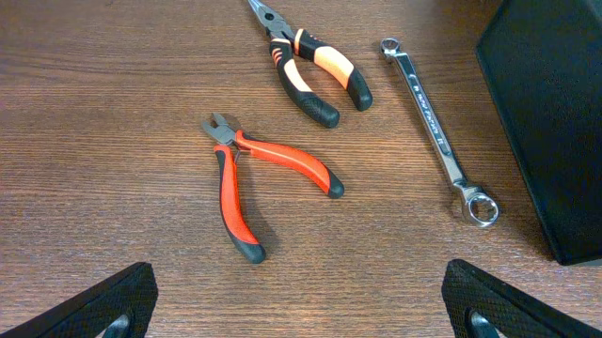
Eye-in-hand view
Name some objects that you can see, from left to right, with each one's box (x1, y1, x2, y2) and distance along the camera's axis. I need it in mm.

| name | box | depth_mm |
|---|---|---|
| orange needle nose pliers | [202, 113, 344, 264] | 174 |
| orange needle nose pliers | [248, 0, 372, 128] | 243 |
| metal wrench | [380, 38, 499, 228] | 193 |
| black box | [477, 0, 602, 265] | 191 |

